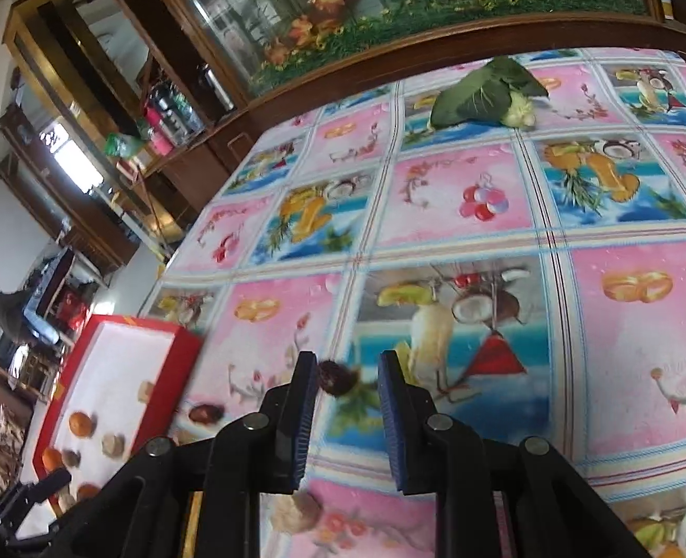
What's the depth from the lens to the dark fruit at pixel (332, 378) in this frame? approx. 18.1 cm
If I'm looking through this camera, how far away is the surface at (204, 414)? approx. 21.0 cm
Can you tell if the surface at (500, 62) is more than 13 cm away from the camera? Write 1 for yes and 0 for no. 1
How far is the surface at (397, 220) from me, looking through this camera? approx. 26.4 cm
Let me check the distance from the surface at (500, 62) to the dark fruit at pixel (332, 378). approx. 33.0 cm
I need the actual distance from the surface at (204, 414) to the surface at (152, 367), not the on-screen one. approx. 11.7 cm
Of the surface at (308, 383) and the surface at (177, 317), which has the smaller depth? the surface at (308, 383)
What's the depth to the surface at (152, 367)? approx. 28.1 cm
